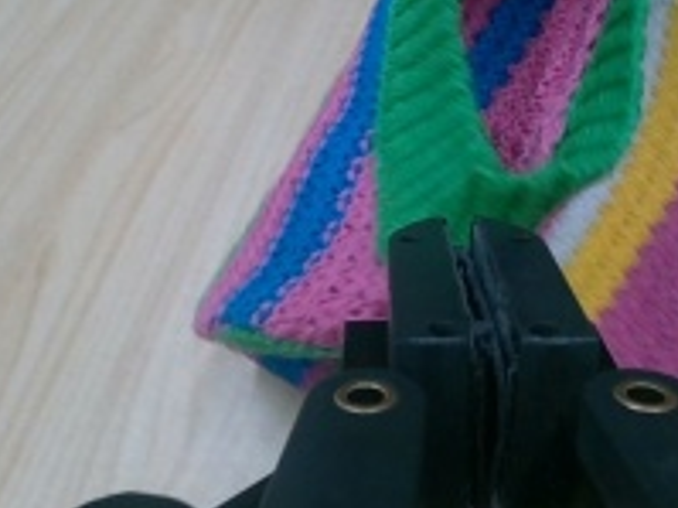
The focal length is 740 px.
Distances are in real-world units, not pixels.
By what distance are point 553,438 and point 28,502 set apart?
152 mm

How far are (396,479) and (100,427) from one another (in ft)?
0.477

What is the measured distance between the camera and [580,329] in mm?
80

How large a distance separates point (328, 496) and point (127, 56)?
233 mm

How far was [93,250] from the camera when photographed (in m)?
0.223

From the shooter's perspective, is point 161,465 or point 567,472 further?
point 161,465

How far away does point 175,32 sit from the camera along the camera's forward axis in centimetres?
26.6

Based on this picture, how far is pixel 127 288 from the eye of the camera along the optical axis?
213mm

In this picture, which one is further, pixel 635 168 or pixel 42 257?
pixel 42 257

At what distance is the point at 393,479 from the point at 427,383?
20 millimetres

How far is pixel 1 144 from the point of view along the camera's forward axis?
0.261 m

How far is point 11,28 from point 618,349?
254mm

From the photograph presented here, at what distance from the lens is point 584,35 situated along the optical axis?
0.636 ft

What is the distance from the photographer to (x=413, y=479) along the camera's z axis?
6.4 centimetres

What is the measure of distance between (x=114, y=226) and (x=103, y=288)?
2.1cm

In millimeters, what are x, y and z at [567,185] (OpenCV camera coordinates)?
(54, -16, 170)

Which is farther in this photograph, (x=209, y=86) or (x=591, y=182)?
(x=209, y=86)

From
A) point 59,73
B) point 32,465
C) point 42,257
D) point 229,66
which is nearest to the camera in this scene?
point 32,465

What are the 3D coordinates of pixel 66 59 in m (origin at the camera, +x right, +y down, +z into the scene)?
(-0.096, -0.069, 0.275)

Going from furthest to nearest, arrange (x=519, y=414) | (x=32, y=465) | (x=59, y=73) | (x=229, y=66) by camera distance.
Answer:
(x=59, y=73), (x=229, y=66), (x=32, y=465), (x=519, y=414)

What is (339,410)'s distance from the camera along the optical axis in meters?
0.074

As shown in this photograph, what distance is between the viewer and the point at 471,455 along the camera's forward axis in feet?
0.281

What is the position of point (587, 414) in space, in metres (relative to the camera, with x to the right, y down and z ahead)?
(0.025, 0.016, 0.072)
